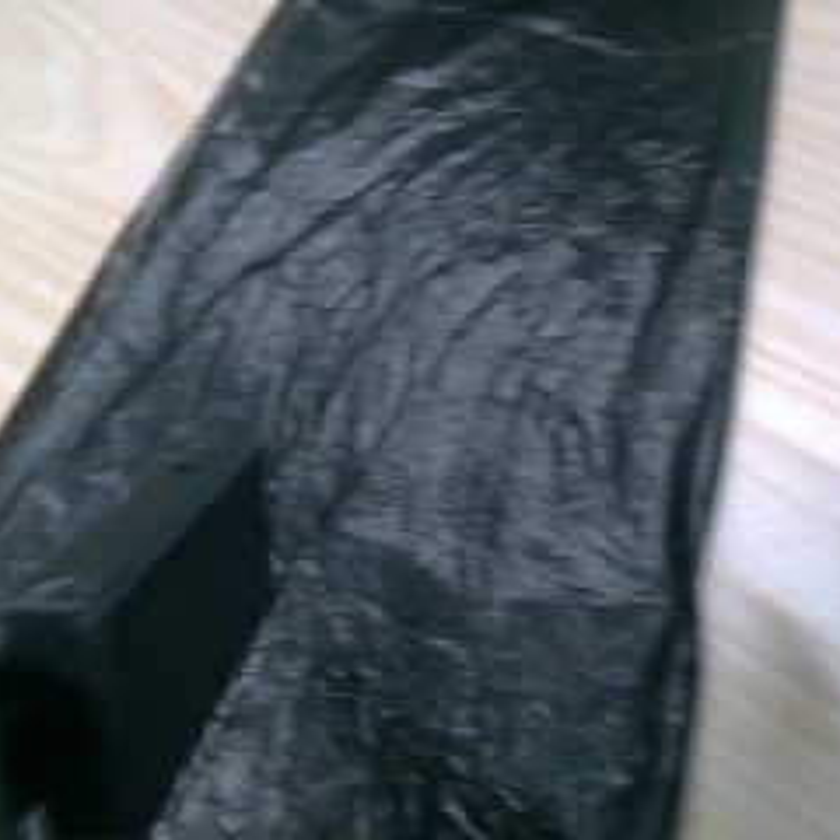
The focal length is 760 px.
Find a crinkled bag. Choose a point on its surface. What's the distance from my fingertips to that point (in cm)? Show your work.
Where the fingertips would meet: at (566, 464), depth ≈ 11.2 cm
Crinkled bag: at (463, 400), depth ≈ 13.4 cm
Ahead = object depth - fingertip depth = 13.4 - 11.2 = 2.2 cm
Right of the fingertips ≈ -1.6 cm
Down from the fingertips ≈ -1.0 cm
Distance = √(ahead² + right² + down²) = √(2.2² + (-1.6)² + (-1.0)²) = 2.9 cm
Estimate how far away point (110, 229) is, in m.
0.15
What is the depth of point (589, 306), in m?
0.14
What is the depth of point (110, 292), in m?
0.14
